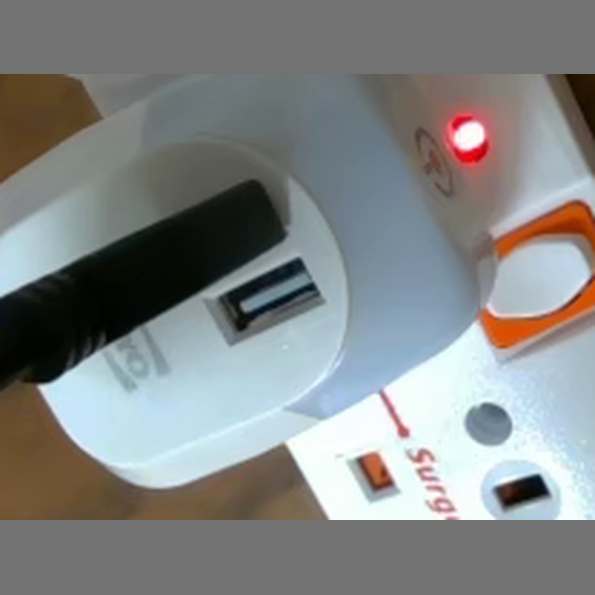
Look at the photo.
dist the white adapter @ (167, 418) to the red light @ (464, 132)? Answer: 0.058 m
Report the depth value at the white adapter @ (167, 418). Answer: 0.127 m
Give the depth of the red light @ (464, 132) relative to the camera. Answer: 0.134 m
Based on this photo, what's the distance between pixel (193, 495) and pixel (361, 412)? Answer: 0.069 m
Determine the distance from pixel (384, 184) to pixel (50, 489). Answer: 0.145 m
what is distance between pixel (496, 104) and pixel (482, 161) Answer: 0.008 m
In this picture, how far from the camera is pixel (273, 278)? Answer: 0.114 m
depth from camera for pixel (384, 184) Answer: 0.108 m
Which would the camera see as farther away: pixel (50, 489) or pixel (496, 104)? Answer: Pixel (50, 489)
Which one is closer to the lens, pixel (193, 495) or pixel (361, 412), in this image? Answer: Pixel (361, 412)
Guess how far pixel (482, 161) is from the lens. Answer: 0.134 m
